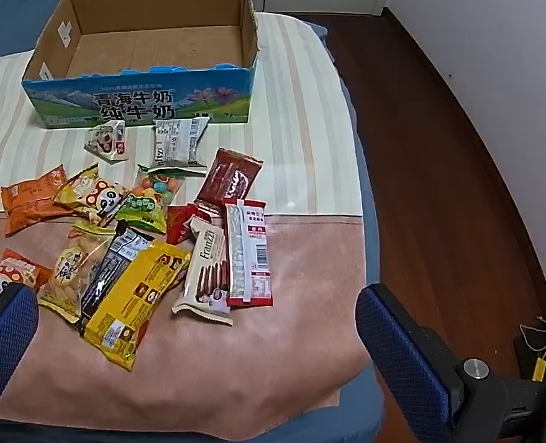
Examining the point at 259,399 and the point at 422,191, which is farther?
the point at 422,191

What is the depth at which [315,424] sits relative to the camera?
0.610 m

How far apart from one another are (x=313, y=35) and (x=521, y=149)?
3.987 ft

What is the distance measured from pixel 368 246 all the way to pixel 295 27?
43.5 cm

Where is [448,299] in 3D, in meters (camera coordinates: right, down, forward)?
(0.640, 0.293, 1.274)

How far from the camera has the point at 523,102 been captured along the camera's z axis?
1.292m

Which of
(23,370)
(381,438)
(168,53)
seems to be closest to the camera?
(23,370)

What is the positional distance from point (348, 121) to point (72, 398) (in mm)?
530

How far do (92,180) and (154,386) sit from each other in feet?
0.909

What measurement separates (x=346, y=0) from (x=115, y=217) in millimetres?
2025

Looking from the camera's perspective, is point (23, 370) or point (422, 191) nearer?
point (23, 370)

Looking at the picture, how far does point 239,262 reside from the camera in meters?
0.440

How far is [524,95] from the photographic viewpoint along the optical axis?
1.274 metres

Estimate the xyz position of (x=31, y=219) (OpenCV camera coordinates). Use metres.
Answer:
(-0.318, 0.005, 0.440)

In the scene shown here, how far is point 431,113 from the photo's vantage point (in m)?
1.705

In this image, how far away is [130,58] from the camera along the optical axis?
571mm

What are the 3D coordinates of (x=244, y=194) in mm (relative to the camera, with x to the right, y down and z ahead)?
(-36, -34, 488)

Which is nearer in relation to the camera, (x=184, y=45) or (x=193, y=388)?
(x=193, y=388)

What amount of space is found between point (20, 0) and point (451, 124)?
2009 millimetres

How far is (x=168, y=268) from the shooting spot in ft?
1.418

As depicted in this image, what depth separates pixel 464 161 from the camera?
1603 mm

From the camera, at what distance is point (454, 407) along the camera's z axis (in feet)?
0.255

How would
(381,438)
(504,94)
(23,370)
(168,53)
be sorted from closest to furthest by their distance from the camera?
1. (23,370)
2. (168,53)
3. (381,438)
4. (504,94)
